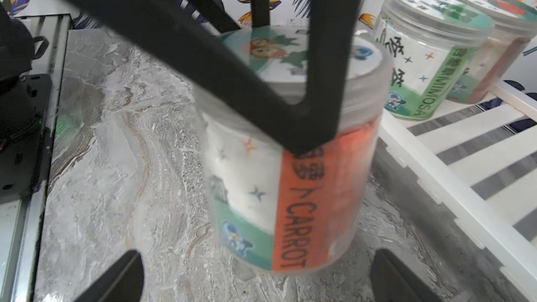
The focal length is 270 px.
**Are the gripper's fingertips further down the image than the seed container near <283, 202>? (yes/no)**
Yes

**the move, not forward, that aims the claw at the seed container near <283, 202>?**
Right by 0.3 inches, then up by 0.6 inches

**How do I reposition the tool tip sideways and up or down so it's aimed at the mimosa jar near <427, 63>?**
Right by 5.2 inches, then up by 0.9 inches

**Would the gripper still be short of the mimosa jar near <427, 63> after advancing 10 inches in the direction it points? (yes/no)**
No

